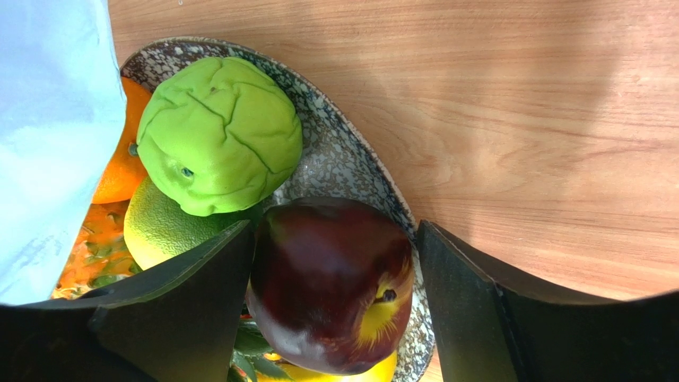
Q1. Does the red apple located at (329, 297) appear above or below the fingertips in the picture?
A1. below

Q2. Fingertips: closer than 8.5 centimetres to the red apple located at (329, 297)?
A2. yep

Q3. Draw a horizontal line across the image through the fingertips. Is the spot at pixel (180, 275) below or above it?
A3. below

